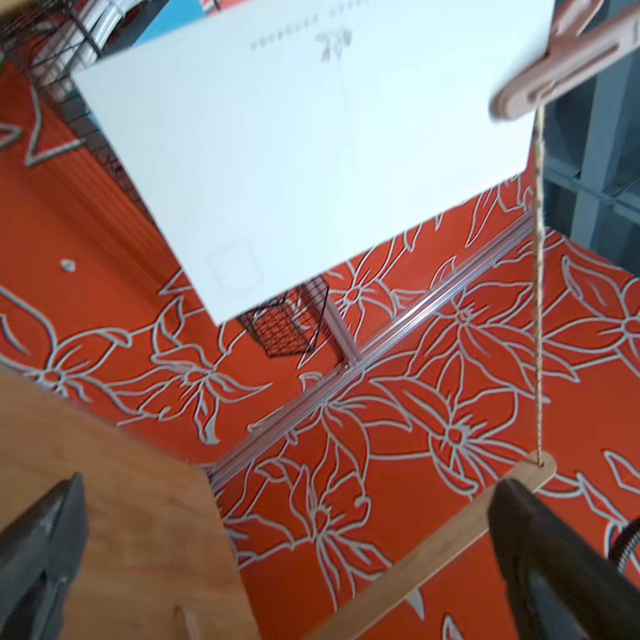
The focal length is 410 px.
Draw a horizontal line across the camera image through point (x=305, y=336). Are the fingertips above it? No.
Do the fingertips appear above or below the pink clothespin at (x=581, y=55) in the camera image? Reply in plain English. The fingertips appear below the pink clothespin at (x=581, y=55) in the camera image.
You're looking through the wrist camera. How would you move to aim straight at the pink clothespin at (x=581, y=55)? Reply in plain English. 4.0 inches to the right and 3.4 inches up in the end effector's frame.
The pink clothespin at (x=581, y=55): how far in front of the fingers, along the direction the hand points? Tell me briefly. 3.8 inches from the fingertips.
